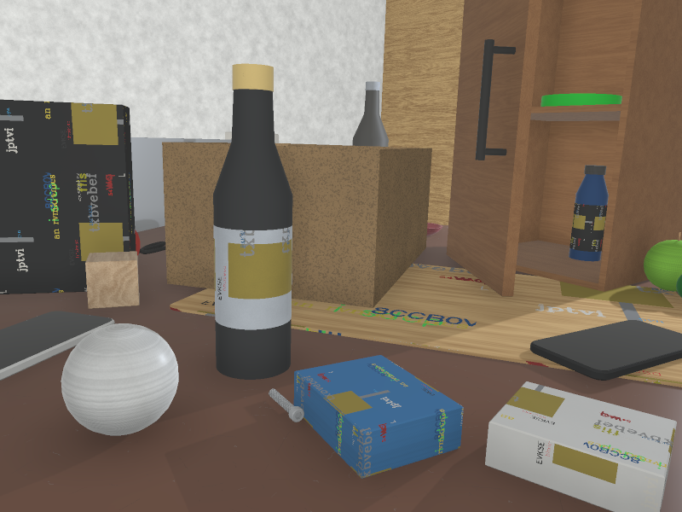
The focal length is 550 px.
Query: Of the box at (377,414) and the bolt at (287,406), which has the smaller depth? Use a full sentence.
Result: Of the box at (377,414) and the bolt at (287,406), the one in front from the camera's view is the box.
Query: Please estimate how far the cube at (112,279) lies from the bolt at (287,406). Use a full sentence.
Result: In the real scene, the cube at (112,279) and the bolt at (287,406) are separated by 12.0 inches, point to point.
Query: What is the distance between the camera and the phone at (612,349)? Use a full sentence.
Result: From the lens, the phone at (612,349) is about 18.8 inches away.
Query: So how far away from us is the spot at pixel (598,476) in this picture? Use a full sentence.
Result: The picture puts the spot at pixel (598,476) at a depth of 11.1 inches.
Query: Need to know if the spot at pixel (205,283) is further from the camera than the spot at pixel (679,359). Write 1 for yes and 0 for no.
Result: 1
Query: Please compare the spot at pixel (88,316) and the spot at pixel (427,427) and say which is nearer to the camera. Use a full sentence.
Result: Between the spot at pixel (88,316) and the spot at pixel (427,427), the one closer to the camera is the spot at pixel (427,427).
Query: distance from camera to the cube at (112,279)? Answer in a sentence.
Result: The distance from the camera to the cube at (112,279) comes out to 22.8 inches.
Query: Estimate the distance from the camera to the spot at pixel (159,415). Use a full sentence.
Result: Along the camera's viewing axis, the spot at pixel (159,415) is 13.1 inches out.
